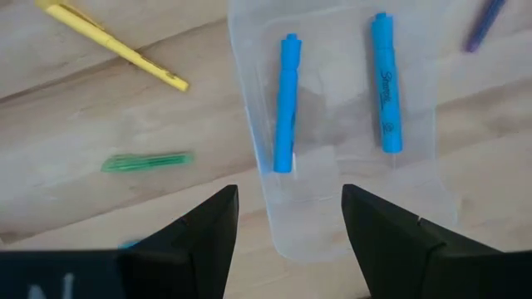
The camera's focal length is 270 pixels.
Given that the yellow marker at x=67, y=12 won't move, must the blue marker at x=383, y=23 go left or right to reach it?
left
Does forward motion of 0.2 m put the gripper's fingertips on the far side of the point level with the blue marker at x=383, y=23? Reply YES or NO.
YES
